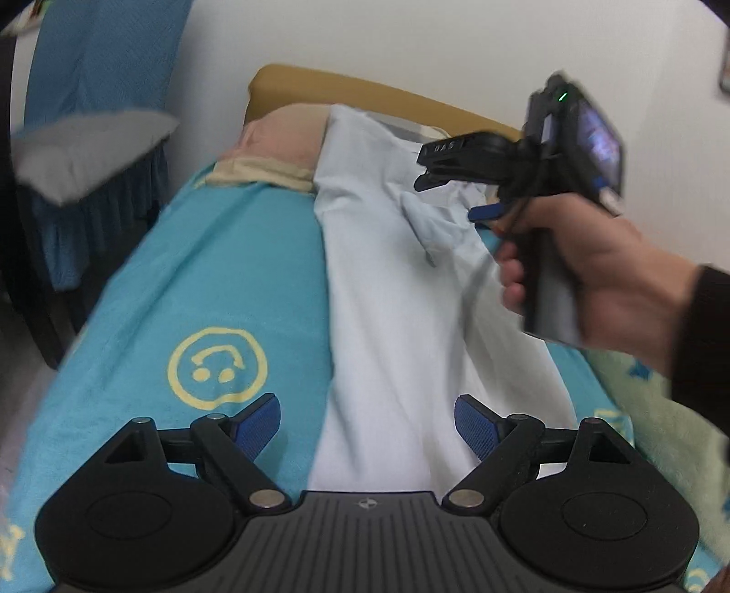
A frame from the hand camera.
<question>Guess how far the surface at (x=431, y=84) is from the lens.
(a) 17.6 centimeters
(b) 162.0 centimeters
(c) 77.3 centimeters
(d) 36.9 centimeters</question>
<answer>c</answer>
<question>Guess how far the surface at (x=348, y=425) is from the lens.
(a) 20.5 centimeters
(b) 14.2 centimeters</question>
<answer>a</answer>
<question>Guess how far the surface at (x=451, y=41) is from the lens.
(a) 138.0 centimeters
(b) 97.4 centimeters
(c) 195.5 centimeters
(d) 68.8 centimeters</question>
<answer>d</answer>
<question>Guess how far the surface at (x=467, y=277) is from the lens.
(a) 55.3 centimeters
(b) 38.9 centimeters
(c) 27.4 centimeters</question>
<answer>b</answer>
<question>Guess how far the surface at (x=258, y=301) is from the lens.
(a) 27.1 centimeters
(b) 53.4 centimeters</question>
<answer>a</answer>
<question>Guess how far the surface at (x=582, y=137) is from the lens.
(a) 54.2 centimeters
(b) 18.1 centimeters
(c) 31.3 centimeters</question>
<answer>b</answer>
